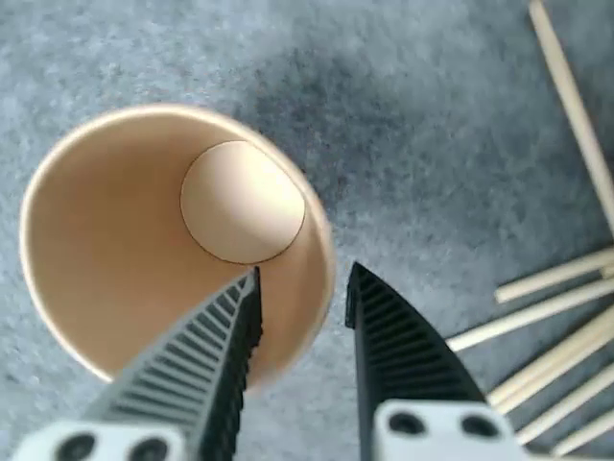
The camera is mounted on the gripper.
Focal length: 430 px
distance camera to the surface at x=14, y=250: 19.5 cm
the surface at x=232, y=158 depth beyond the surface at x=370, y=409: 9.3 cm
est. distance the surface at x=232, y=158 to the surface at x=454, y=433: 13.3 cm
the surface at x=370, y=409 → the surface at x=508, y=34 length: 14.5 cm
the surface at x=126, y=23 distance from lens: 16.8 cm
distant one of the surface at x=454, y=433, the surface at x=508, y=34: the surface at x=508, y=34
